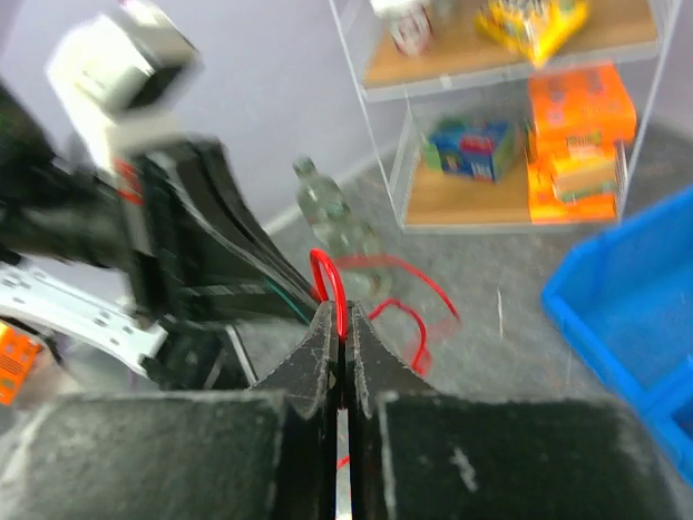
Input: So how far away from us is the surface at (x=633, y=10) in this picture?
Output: 42 cm
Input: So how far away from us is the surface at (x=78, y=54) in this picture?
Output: 20 cm
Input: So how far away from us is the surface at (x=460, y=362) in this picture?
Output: 53 cm
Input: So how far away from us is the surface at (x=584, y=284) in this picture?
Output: 48 cm
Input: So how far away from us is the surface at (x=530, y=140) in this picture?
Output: 58 cm
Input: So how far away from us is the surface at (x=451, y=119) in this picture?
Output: 68 cm
